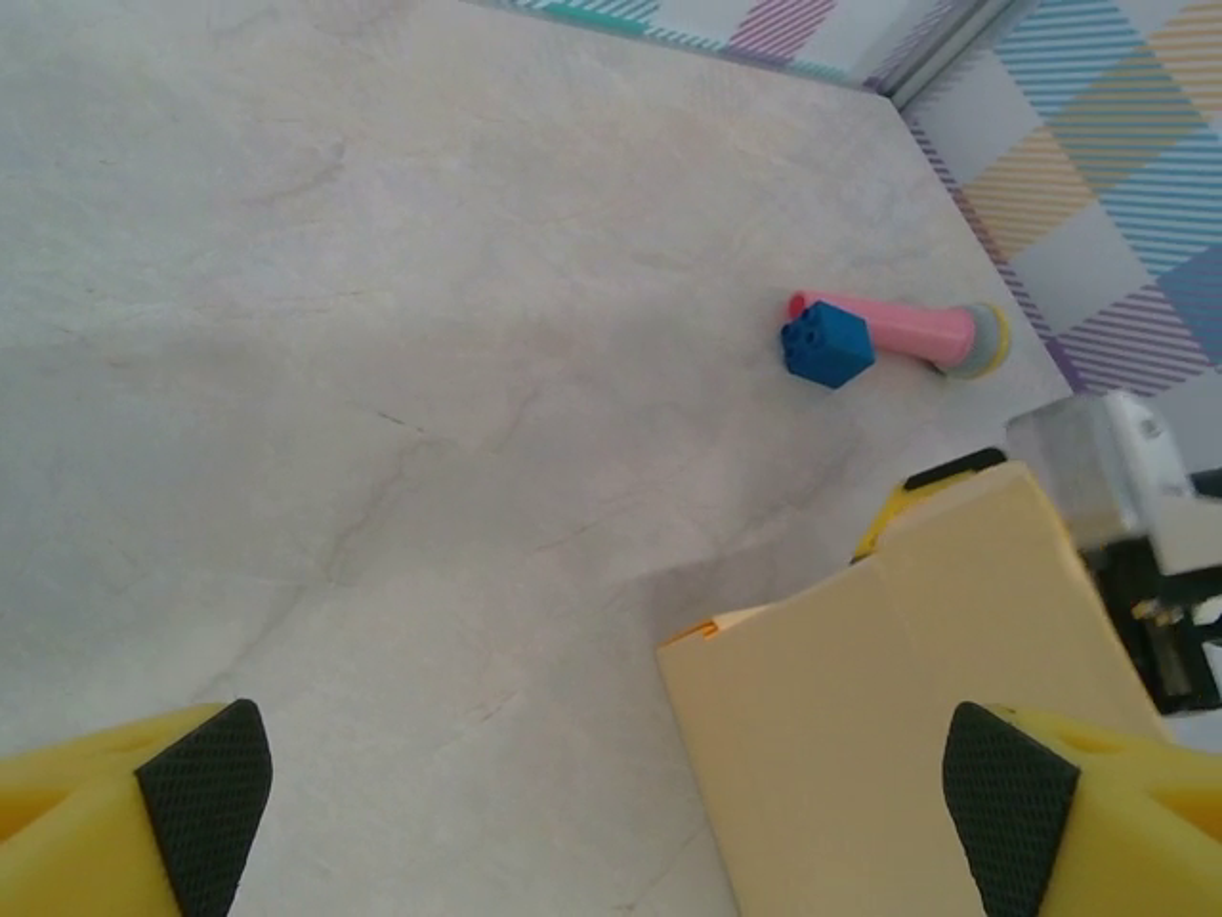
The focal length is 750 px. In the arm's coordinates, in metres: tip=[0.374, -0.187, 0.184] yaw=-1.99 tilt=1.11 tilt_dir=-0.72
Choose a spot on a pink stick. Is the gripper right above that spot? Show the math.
Pink stick: pixel (898, 335)
Where the gripper would land: (311, 854)
Error right in the picture ≈ 0.295 m
Error up in the picture ≈ 0.299 m
Picture right, in the arm's axes = (cos(yaw), sin(yaw)) = (cos(-1.99), sin(-1.99)) = (-0.407, -0.913)
Picture up, in the arm's axes = (-sin(yaw), cos(yaw)) = (0.913, -0.407)
Move = error right × picture right + error up × picture up = 0.295 × (-0.407, -0.913) + 0.299 × (0.913, -0.407) = (0.153, -0.391) m
Target = tip + move = (0.374, -0.187) + (0.153, -0.391) = (0.527, -0.578) m
Length of the move = √(0.153² + (-0.391)²) = 0.420 m
Lined up (within 0.02 m)? 0.420 ≥ 0.02, so no
